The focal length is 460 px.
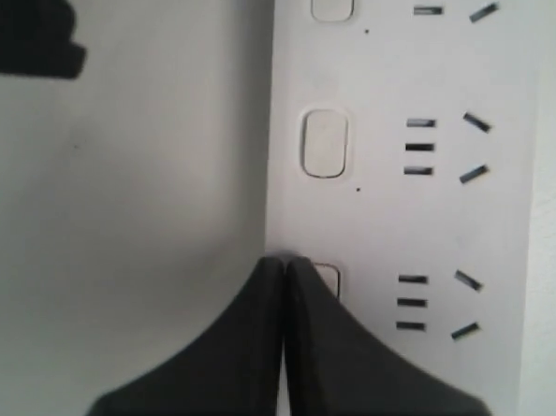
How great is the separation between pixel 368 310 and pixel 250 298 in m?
0.041

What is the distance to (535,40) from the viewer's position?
11.1cm

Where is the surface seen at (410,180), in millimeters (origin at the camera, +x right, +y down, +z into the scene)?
(34, -7, 117)

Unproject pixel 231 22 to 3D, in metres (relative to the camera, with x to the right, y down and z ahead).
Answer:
(-0.015, -0.061, 0.148)

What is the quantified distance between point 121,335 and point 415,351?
98 millimetres

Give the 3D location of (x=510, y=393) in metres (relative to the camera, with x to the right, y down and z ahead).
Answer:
(0.058, 0.046, 0.120)

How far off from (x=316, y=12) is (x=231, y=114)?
4.8 cm

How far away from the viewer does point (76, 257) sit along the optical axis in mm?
161

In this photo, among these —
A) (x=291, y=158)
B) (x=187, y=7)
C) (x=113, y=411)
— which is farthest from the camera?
(x=187, y=7)

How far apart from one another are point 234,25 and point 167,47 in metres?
0.024

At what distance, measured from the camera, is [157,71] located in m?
0.152

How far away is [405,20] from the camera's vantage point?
0.372 ft

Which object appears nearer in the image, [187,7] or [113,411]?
[113,411]

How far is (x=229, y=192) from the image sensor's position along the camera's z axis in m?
0.155

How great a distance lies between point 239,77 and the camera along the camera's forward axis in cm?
15.0

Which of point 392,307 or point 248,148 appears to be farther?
point 248,148

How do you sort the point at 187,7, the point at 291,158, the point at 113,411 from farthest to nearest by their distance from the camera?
the point at 187,7 → the point at 291,158 → the point at 113,411

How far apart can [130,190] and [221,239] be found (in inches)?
1.38

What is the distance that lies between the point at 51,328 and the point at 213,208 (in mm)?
70

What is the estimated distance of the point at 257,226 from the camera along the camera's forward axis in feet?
0.510

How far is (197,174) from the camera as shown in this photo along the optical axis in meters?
0.155

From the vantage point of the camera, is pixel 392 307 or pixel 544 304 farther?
pixel 544 304

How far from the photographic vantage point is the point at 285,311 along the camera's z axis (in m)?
0.108
